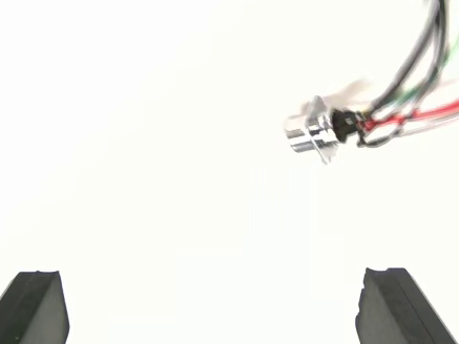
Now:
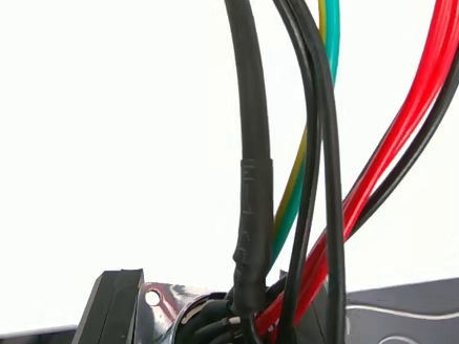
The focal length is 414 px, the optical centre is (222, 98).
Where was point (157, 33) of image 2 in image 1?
[207, 209]
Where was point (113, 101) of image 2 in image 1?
[152, 251]
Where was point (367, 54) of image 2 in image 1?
[380, 265]
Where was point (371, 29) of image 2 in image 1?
[386, 248]
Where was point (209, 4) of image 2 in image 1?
[259, 200]
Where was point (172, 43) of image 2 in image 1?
[219, 220]
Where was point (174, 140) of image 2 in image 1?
[199, 293]
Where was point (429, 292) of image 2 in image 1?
out of view
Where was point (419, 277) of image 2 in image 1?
out of view
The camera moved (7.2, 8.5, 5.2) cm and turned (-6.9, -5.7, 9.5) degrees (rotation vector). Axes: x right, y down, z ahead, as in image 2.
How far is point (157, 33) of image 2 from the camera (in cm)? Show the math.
In image 1: (207, 209)
Lens distortion: small
Without the rotation = (207, 209) rotated by (6.9, 5.7, -9.5) degrees = (262, 155)
Parallax in y = 155 - 33 = 122 px
Pixels from centre = 155 - 98 = 57 px
Depth = (focal length * move down - pixels from centre * move ahead) / parallax = (414 * 8.5 - 57 * 5.2) / 122 = (3519 - 296.4) / 122 = 3222.6 / 122 = 26.4 cm
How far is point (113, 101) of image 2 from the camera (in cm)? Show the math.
In image 1: (152, 251)
Lens distortion: small
Without the rotation = (152, 251) rotated by (6.9, 5.7, -9.5) degrees = (216, 201)
Parallax in x = 216 - 113 = 103 px
Pixels from centre = 216 - 222 = -6 px
Depth = (focal length * move right - pixels from centre * move ahead) / parallax = (414 * 7.2 - (-6) * 5.2) / 103 = (2980.8 - (-31.2)) / 103 = 3012 / 103 = 29.2 cm
